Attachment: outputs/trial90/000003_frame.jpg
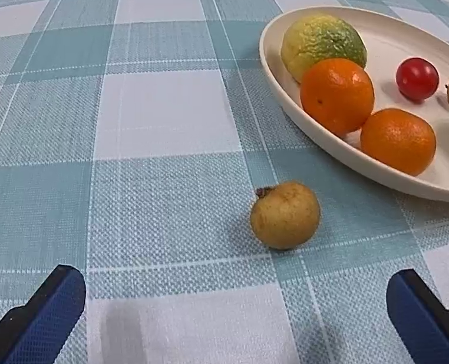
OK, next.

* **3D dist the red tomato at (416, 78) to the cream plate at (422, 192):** 0.13 m
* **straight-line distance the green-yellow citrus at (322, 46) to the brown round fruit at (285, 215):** 0.14 m
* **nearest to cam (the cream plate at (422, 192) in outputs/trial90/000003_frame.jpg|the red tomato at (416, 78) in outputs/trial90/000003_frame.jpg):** The cream plate
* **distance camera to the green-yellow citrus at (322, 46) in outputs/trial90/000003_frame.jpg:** 0.24 m
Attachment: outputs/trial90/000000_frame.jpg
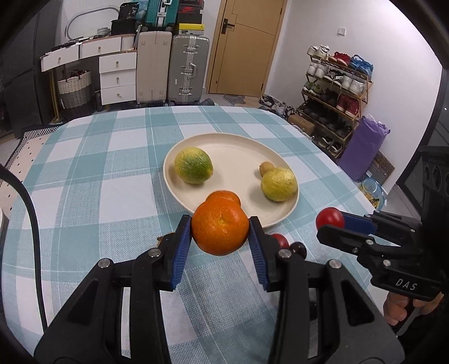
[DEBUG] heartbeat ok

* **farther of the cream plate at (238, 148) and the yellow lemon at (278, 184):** The cream plate
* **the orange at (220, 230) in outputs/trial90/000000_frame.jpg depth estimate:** 0.10 m
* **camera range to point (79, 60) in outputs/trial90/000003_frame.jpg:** 0.29 m
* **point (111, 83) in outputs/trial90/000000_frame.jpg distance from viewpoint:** 1.49 m
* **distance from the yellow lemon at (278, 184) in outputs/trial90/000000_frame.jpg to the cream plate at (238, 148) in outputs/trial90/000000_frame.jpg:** 0.16 m
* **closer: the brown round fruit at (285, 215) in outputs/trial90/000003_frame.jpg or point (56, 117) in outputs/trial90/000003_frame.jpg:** The brown round fruit at (285, 215) in outputs/trial90/000003_frame.jpg
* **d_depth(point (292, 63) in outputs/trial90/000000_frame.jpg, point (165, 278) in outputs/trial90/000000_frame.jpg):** 2.25 m
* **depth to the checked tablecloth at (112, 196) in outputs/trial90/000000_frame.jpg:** 0.25 m
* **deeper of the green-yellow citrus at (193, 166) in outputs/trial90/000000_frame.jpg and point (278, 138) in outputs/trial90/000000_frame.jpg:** Point (278, 138) in outputs/trial90/000000_frame.jpg
